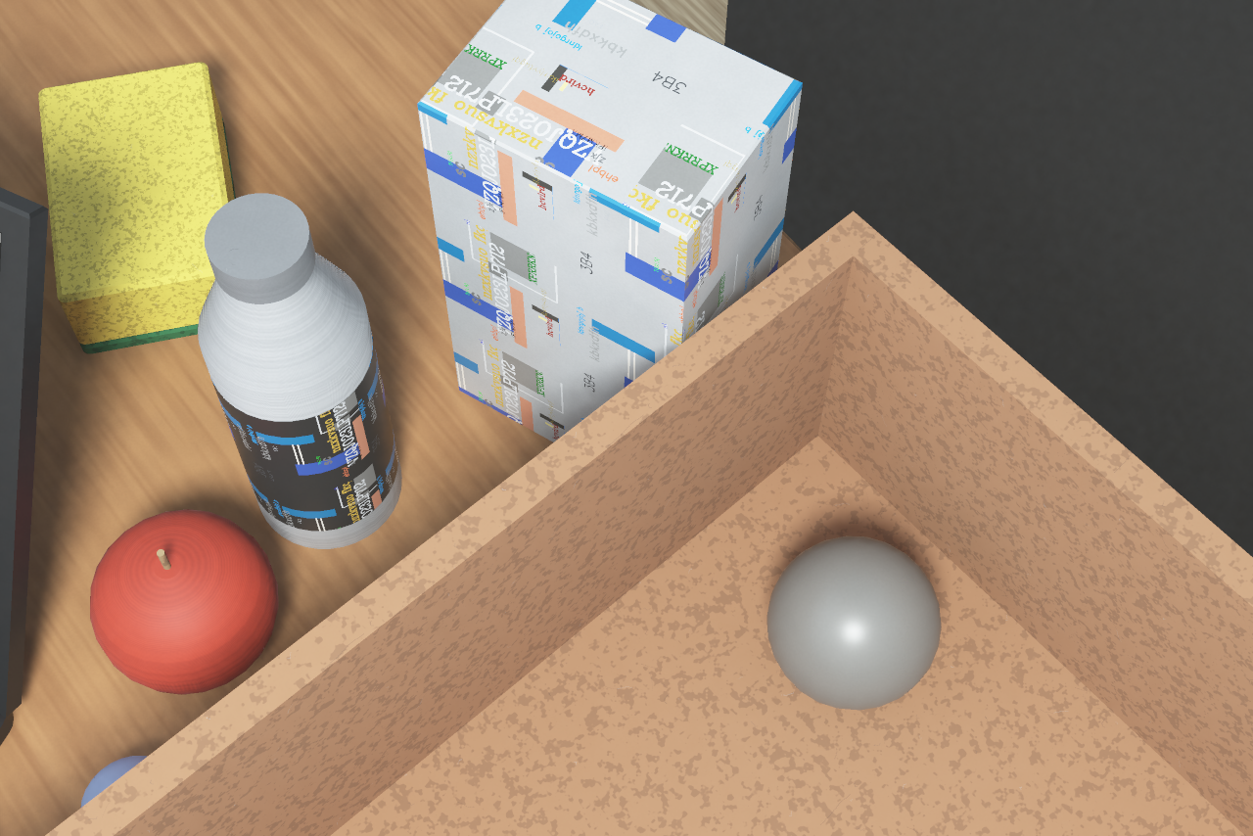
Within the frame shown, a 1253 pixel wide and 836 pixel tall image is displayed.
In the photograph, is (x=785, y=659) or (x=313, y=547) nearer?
(x=785, y=659)

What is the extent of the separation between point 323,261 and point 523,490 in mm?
95

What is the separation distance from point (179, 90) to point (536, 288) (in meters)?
0.201

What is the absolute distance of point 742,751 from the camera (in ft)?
2.057

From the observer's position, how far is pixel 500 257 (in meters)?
0.595

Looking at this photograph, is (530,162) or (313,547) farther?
(313,547)

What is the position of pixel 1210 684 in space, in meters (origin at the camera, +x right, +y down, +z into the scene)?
(0.177, 0.081, 0.571)

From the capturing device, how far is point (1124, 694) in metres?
0.620

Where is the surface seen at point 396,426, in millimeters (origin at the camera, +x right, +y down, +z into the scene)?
(-84, 3, 689)

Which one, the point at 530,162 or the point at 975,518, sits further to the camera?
the point at 975,518

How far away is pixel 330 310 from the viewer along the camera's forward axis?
0.564 meters

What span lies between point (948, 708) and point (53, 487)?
32.5 centimetres

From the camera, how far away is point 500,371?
0.662 meters

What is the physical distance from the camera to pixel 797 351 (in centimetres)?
60.7

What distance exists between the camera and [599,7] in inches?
22.25

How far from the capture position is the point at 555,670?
640 mm

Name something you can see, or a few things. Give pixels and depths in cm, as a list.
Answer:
- sponge (134, 202): 68.9 cm
- box (597, 198): 53.4 cm

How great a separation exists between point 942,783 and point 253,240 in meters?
0.284
